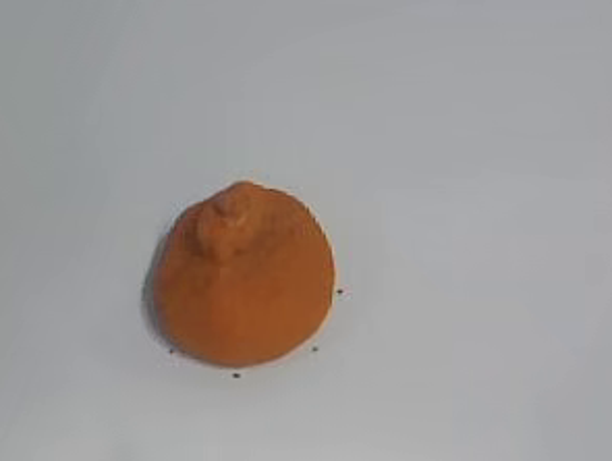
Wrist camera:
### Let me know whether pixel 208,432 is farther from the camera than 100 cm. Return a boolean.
False

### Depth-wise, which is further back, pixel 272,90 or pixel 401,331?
Pixel 272,90.

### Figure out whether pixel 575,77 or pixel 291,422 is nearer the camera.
Should be pixel 291,422.

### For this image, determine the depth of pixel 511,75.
Maybe 58.5 cm.

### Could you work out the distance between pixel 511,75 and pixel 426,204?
My estimate is 10.7 cm.

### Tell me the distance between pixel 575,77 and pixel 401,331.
19.6 cm

